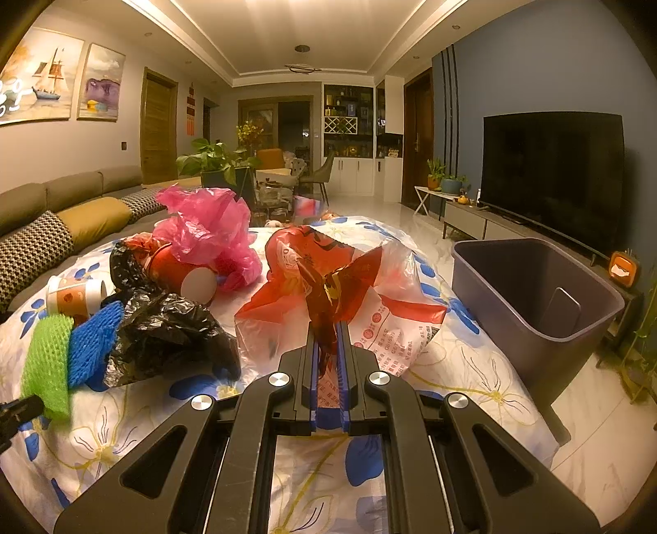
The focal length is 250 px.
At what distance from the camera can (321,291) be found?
0.418 feet

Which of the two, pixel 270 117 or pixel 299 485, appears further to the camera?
pixel 270 117

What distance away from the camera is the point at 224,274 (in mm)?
293

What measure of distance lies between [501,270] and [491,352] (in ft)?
0.657

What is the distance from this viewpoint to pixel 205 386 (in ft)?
0.548

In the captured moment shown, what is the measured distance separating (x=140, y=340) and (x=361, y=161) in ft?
16.511

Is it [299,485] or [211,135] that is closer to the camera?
[299,485]

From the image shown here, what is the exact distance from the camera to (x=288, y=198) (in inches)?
79.91

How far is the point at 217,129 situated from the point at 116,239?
4180 millimetres

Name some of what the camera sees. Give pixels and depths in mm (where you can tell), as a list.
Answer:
- red cup [181, 275]: 246 mm
- pink bag [205, 226]: 242 mm
- black bag [164, 329]: 152 mm
- green net [47, 362]
- red-and-clear plastic bag [349, 296]
- grey bin [534, 304]: 337 mm

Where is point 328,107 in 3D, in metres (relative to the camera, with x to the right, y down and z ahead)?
(-0.029, -3.179, 4.239)

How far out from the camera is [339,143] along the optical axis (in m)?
4.560

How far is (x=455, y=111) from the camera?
7.510ft

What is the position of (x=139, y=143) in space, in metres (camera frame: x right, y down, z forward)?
(-2.102, -1.395, 1.944)

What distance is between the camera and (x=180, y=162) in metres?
0.608

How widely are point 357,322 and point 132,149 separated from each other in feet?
9.897

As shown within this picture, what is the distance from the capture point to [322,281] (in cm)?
13.0

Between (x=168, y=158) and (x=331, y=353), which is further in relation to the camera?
(x=168, y=158)
